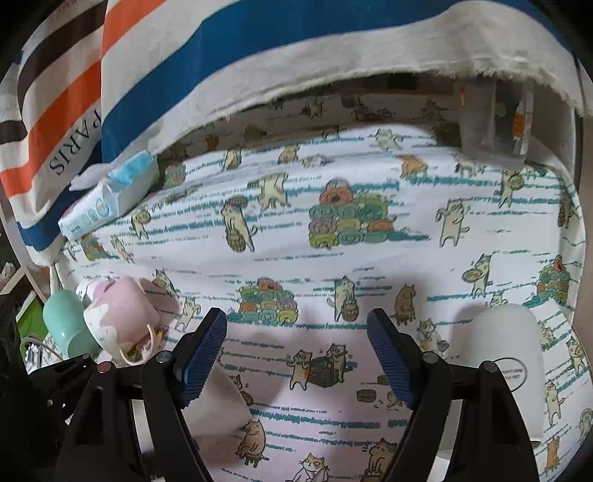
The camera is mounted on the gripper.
Tell me the distance from the viewpoint to pixel (307, 218). (Unit: centimeters) No need to be exact. 19
From this vantage point, how far off is pixel (387, 154), in centimeters? No need to be exact. 18
between pixel (139, 126) and pixel (337, 367) which is further from camera pixel (139, 126)
Not the pixel distance, the real one: how far is pixel (387, 154) from pixel (337, 367), in centimeters? No need to be exact. 20
ok so pixel (199, 204) and pixel (159, 268), which one is further away from the camera in this shot pixel (159, 268)
is the camera less than 37 cm away from pixel (263, 294)
Yes or no? yes
If you measured straight from pixel (263, 294) to pixel (139, 126) with a ruler, what would you get, in centimeters? No need to be exact. 29
